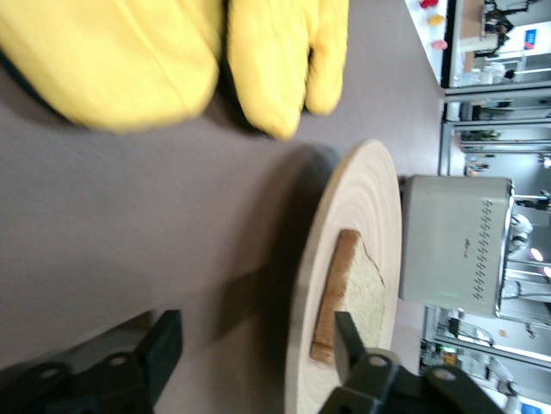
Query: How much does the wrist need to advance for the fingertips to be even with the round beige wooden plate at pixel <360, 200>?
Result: approximately 12.5 cm
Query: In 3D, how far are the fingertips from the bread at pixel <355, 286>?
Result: approximately 11.1 cm
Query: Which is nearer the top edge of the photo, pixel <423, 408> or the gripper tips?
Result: the gripper tips
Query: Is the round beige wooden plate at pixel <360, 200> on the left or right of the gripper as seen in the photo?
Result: right
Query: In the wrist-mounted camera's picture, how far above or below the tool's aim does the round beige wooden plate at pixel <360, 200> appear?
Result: up 6.0 cm
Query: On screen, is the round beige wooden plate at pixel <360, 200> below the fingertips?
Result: no
